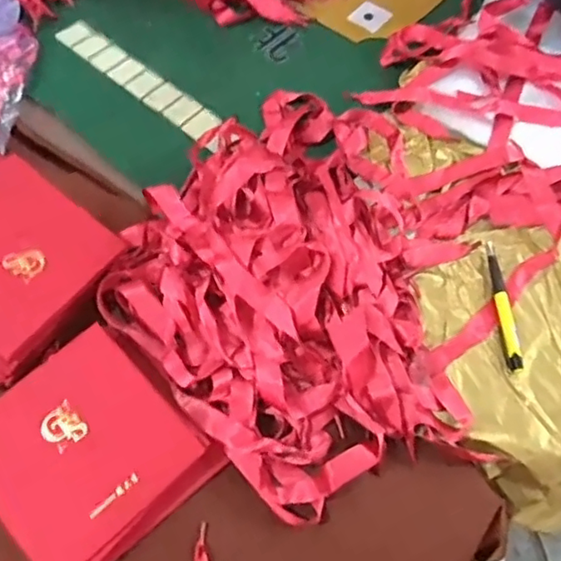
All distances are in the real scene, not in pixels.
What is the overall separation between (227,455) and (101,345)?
0.136 meters

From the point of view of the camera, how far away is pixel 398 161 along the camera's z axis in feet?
1.989

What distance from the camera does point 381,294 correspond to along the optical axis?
1.688ft

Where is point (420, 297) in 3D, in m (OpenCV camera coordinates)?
(0.131, 0.016, 0.551)

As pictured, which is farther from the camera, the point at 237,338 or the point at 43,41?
the point at 43,41

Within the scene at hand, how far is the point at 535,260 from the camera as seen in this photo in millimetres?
565

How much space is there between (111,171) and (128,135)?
0.054 m

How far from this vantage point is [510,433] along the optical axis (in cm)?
49.5

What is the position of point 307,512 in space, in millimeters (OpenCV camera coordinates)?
(21, 180, 459)

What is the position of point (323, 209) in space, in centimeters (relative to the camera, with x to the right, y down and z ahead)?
(3.7, -6.2, 51.3)

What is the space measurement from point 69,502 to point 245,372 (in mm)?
162

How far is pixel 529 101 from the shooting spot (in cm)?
65.4

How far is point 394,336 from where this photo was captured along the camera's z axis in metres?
0.498

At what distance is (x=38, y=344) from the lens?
0.495 metres

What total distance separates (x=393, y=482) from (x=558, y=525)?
0.209 m

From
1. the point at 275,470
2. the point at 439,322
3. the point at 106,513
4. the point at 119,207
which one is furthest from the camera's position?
the point at 119,207

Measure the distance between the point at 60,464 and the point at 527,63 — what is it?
62.1 centimetres

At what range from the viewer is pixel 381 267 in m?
0.536

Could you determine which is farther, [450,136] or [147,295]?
[450,136]

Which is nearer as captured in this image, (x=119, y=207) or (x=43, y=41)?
(x=119, y=207)

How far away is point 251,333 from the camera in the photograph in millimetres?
484

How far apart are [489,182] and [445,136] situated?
0.073 metres

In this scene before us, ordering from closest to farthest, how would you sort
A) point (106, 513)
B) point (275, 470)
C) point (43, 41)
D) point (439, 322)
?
point (106, 513)
point (275, 470)
point (439, 322)
point (43, 41)
